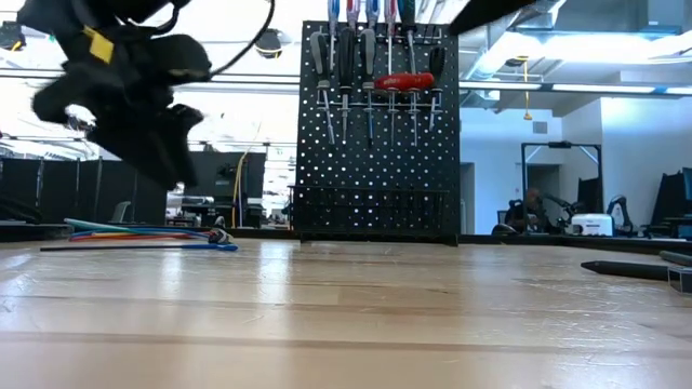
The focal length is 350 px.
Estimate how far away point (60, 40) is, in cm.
31.7
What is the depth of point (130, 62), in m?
0.31
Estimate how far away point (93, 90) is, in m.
0.25
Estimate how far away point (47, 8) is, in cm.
31.1
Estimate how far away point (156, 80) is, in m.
0.34
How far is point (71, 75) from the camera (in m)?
0.25
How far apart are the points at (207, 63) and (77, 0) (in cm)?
11.5
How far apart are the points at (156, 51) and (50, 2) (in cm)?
9.8
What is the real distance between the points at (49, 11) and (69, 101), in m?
0.13
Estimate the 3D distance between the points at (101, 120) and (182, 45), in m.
0.09
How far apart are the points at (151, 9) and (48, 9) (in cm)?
8.4
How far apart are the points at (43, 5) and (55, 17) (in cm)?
1.6
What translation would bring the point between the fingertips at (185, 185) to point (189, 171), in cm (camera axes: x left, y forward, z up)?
0.3, 1.7, 1.5
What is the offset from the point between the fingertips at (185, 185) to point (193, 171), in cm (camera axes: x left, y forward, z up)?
0.0, 1.7, 1.5
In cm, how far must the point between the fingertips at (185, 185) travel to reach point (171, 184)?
2.3
